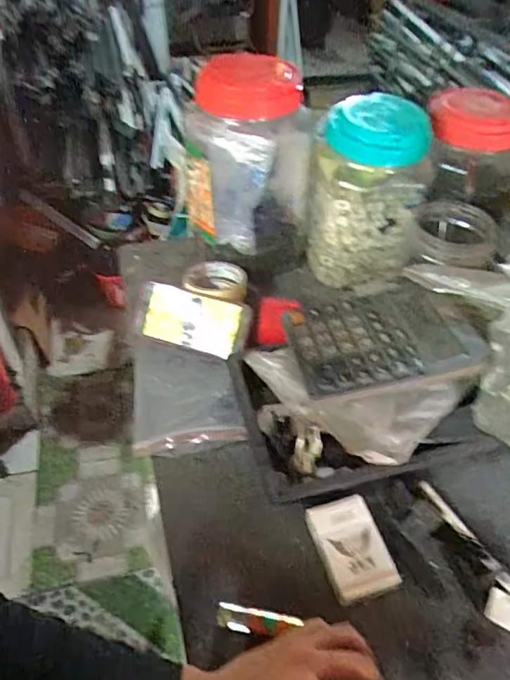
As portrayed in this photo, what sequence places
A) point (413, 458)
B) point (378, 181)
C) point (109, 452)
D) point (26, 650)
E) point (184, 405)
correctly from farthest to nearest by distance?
1. point (109, 452)
2. point (378, 181)
3. point (184, 405)
4. point (413, 458)
5. point (26, 650)

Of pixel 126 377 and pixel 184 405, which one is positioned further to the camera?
pixel 126 377

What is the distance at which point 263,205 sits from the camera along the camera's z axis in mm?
752

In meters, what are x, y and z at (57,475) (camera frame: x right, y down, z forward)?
(-0.646, 0.442, 1.673)

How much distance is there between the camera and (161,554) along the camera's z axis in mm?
1553

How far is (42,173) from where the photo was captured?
1.702m

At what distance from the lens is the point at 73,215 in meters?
1.859

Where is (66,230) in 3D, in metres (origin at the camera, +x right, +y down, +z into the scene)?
(-0.723, -0.419, 1.963)

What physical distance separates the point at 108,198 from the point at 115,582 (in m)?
1.285

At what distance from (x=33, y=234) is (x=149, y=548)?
1273 millimetres

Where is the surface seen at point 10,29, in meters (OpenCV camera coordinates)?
(-0.549, -0.697, 1.151)

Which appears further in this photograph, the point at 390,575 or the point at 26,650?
the point at 390,575

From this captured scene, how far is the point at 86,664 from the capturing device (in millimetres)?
391

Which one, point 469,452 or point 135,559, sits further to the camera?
point 135,559

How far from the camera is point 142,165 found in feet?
5.773

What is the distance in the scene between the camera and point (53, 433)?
170.4cm

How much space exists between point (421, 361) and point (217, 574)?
1.022 ft

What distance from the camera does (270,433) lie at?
1.921ft

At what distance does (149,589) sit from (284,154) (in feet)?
4.266

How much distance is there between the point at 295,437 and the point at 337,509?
88 millimetres

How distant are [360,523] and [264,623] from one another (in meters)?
0.132

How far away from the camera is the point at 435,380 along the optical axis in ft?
1.825

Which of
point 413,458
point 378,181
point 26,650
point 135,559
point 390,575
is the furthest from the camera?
point 135,559
